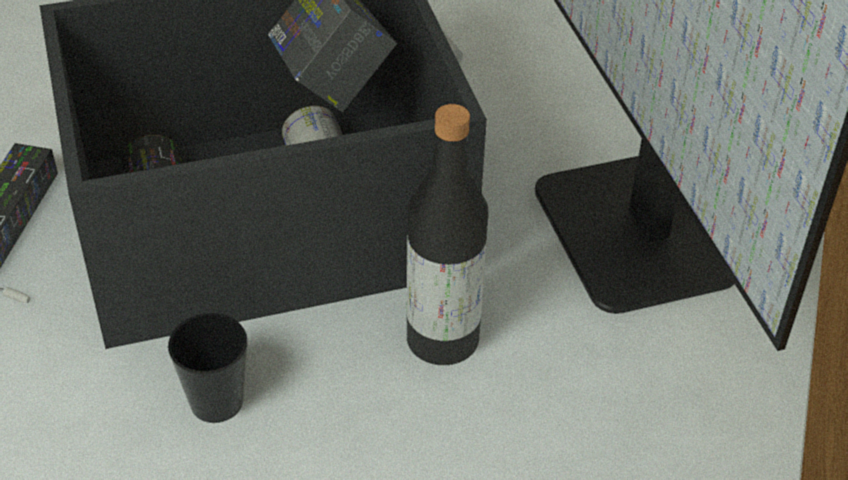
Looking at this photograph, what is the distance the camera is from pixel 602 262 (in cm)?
145.1

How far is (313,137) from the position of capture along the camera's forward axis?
1.498 m

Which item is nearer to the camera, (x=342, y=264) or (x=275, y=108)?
(x=342, y=264)

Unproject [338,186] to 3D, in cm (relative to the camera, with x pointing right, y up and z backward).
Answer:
(-8.3, 5.2, -129.9)

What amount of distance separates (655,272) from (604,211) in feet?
0.343

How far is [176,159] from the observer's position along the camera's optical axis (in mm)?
1487

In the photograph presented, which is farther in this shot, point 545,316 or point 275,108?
point 275,108

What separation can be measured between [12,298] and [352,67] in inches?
17.11

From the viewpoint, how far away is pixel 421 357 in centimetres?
136.1

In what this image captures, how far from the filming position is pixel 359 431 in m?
1.299

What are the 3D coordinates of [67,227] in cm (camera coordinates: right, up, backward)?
(-39.8, 1.4, -148.8)

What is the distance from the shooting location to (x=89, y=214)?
1.233 m

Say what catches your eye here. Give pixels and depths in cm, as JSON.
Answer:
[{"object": "box", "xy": [331, 47], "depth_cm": 134.8}, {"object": "cup", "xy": [210, 353], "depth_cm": 131.1}]

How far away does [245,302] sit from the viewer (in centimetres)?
137.7

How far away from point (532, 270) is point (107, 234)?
0.463m

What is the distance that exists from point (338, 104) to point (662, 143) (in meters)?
0.335

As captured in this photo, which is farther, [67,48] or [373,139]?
[67,48]

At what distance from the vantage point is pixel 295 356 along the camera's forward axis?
53.70 inches
